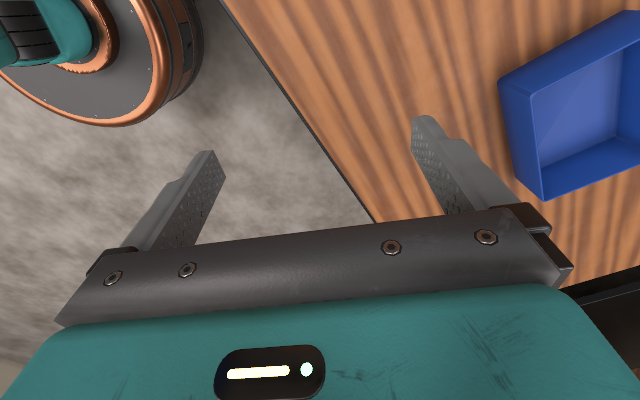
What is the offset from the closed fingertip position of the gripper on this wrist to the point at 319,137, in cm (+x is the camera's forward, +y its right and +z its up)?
(47.1, 0.4, 12.0)

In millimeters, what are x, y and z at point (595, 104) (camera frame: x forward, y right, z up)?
(586, 619, 215)

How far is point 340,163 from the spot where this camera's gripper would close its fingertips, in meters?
0.52

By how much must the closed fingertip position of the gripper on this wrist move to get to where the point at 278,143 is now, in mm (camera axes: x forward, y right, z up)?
(1341, -232, 294)

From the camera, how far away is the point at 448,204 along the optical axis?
10.2 centimetres

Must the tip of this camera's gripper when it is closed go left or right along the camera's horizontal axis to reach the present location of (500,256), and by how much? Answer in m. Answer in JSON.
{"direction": "right", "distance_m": 0.042}

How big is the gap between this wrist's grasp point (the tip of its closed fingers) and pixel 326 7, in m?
0.45

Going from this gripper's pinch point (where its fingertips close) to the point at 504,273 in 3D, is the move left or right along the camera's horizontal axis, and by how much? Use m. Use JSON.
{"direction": "right", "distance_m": 0.041}

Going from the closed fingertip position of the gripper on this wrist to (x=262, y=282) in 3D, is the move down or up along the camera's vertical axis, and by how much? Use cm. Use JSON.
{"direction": "down", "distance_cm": 4.8}

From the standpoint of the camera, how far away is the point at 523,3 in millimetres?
473

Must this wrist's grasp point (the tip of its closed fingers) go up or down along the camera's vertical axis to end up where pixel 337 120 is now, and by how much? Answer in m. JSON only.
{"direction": "up", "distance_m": 0.153}

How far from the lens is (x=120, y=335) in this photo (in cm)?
5.4

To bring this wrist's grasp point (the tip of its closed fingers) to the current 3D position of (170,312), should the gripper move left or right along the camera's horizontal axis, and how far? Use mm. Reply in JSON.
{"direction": "left", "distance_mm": 29}

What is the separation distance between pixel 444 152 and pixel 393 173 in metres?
0.60

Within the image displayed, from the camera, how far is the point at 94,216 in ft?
5.83

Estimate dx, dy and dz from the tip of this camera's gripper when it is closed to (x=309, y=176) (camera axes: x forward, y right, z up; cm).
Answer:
(148.5, -6.1, 11.8)

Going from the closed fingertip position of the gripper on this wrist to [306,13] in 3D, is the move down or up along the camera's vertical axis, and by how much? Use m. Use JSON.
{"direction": "up", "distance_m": 0.308}

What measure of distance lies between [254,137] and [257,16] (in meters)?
1.02

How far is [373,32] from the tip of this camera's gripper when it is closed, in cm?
46.0

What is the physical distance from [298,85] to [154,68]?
1.969ft
